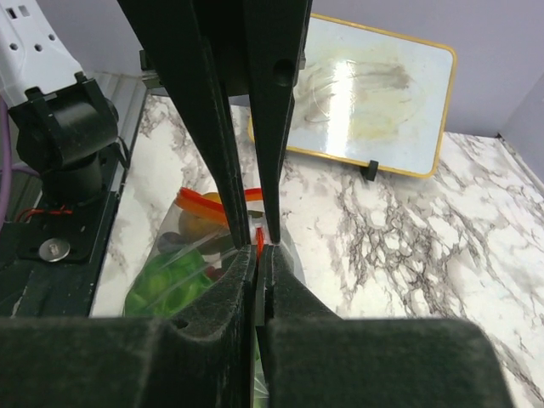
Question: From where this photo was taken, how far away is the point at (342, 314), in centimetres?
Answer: 41.2 cm

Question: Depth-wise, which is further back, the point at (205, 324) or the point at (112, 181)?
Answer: the point at (112, 181)

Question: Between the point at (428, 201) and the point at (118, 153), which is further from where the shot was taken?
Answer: the point at (428, 201)

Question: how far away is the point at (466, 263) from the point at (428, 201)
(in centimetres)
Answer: 11.7 cm

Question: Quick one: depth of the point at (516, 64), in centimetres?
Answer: 69.5 cm

